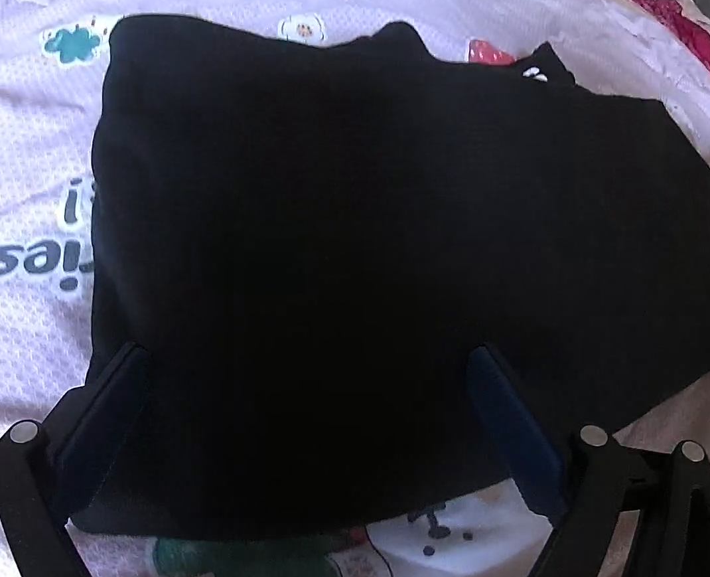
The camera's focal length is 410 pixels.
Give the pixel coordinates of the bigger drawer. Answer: no bigger drawer in this image
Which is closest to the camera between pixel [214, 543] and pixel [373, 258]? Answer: pixel [214, 543]
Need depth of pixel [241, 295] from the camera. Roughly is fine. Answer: 123 mm
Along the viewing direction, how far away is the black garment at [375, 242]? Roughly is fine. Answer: 146 mm
